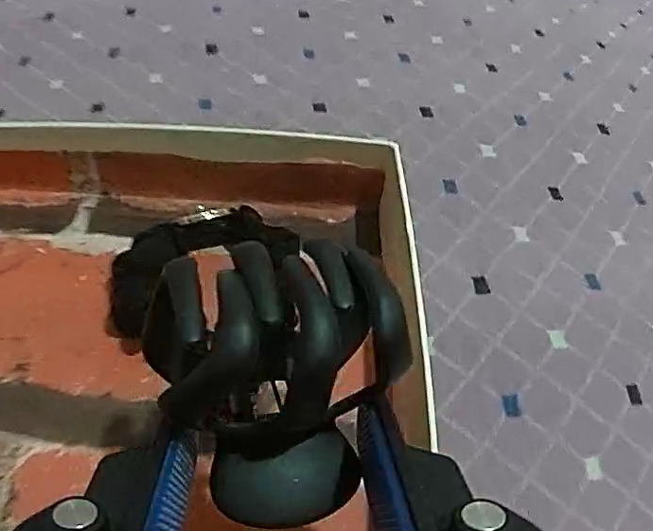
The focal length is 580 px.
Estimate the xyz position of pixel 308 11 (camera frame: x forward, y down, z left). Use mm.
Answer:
(346, -160, 9)

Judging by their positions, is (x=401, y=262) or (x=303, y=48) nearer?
(x=401, y=262)

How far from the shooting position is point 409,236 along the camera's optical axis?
183 millimetres

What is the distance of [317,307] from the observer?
0.324ft

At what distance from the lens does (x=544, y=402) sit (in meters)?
0.190

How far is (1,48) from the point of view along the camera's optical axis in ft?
0.967

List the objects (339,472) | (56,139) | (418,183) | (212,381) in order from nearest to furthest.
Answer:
(212,381), (339,472), (56,139), (418,183)

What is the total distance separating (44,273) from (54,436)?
0.219 ft

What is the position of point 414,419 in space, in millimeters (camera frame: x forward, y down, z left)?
(153, 41, -24)

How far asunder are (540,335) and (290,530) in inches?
4.56

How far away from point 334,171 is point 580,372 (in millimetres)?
119

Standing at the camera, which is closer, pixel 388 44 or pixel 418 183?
pixel 418 183

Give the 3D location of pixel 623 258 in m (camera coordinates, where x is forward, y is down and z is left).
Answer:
(0.239, -0.003, -0.134)

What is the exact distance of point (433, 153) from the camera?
26.7 centimetres

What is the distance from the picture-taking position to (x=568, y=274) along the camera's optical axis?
22.9 cm

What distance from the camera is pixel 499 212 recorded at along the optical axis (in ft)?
0.808

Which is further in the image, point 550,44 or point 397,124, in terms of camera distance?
point 550,44

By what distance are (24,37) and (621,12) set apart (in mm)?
468

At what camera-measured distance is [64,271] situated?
0.201 metres

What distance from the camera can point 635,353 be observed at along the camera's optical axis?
20.7 cm

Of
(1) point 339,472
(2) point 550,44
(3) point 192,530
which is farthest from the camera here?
(2) point 550,44

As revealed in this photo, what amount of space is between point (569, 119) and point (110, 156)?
241mm

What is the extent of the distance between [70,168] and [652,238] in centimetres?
26.3
